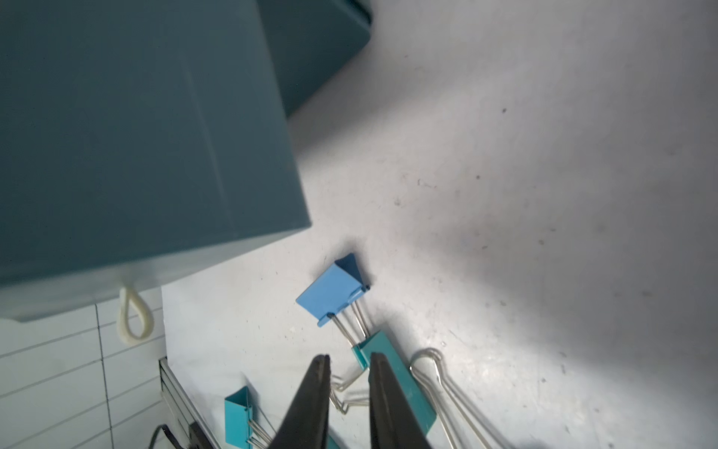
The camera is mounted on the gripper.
Operator: Point (362, 90) or point (483, 74), which one's closer?
Robot: Point (483, 74)
Operator: Quick one: depth of point (390, 330) in cm?
Robot: 15.0 cm
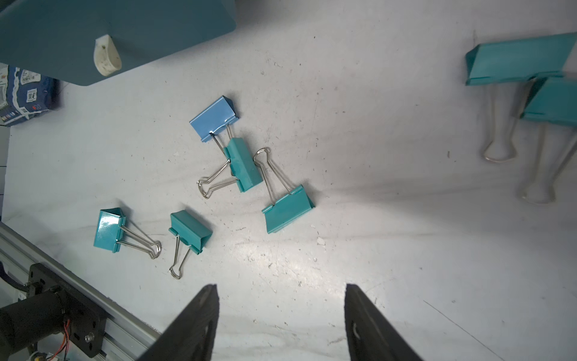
Operator: Point (338, 270) or point (162, 111), which one's closer?
Robot: Point (338, 270)
Operator: Quick one: depth of point (453, 184) in cm?
Robot: 16.4 cm
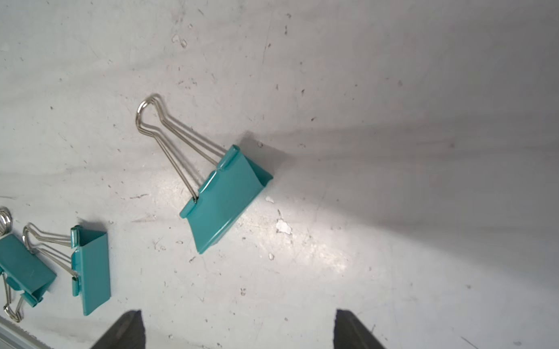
Operator: Point (383, 17) or point (257, 162), which one's closer?
Robot: Point (383, 17)
Operator: Quick one: depth of point (405, 1) in cm?
Robot: 11.4 cm
